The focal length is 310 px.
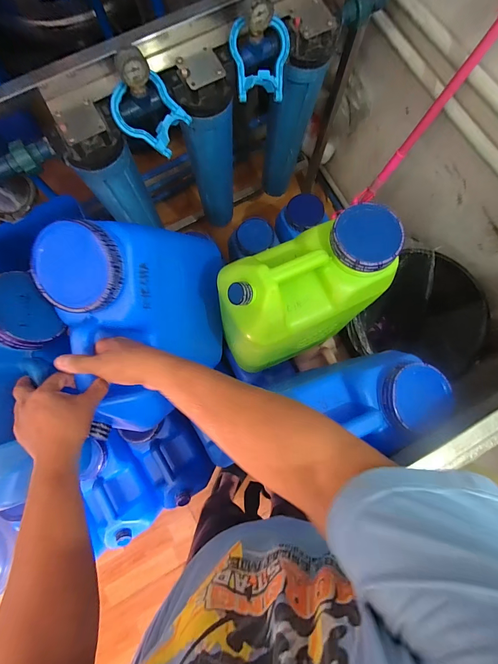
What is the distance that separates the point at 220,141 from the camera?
0.739 meters

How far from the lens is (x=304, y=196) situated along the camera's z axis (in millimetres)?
997

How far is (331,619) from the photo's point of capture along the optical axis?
219mm

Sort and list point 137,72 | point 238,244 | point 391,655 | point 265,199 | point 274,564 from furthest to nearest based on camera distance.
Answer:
1. point 265,199
2. point 238,244
3. point 137,72
4. point 274,564
5. point 391,655

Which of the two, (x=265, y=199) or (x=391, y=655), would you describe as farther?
(x=265, y=199)

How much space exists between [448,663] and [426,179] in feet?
3.745

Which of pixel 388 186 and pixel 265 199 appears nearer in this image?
pixel 388 186

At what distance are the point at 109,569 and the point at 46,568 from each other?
117.8 cm

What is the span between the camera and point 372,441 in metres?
0.541

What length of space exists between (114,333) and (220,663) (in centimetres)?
37.0

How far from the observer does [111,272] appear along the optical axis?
40.0cm

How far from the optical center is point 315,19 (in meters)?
0.624

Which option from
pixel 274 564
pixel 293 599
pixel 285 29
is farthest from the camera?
pixel 285 29

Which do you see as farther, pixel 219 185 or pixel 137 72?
pixel 219 185

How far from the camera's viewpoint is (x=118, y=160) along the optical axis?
25.49 inches

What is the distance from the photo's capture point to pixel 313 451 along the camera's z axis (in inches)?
11.10

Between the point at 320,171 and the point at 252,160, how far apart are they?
0.330m

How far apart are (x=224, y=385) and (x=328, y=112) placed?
3.642 feet

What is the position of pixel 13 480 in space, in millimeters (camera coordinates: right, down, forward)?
(-314, 198, 420)

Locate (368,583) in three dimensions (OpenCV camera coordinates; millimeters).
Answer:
(76, 161, 202)

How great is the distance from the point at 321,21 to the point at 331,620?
0.917 m

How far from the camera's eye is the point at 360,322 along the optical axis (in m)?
0.856

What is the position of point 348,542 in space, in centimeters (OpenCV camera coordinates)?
(7.0, 14.9, 22.3)
